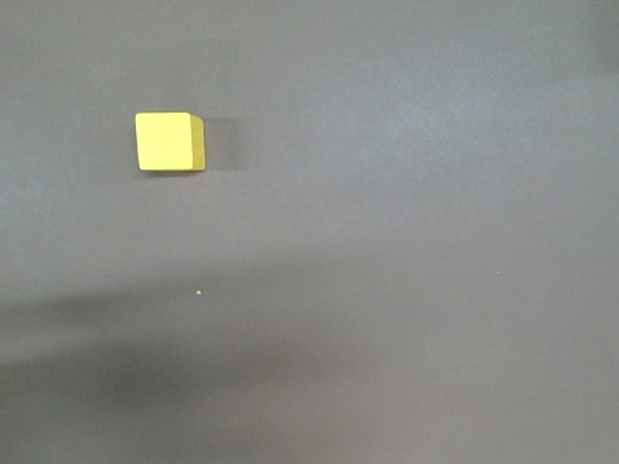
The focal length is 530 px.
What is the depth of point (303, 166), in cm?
52.1
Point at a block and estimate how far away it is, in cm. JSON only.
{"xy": [170, 140], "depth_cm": 46.7}
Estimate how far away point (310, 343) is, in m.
0.56
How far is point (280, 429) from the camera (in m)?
0.58
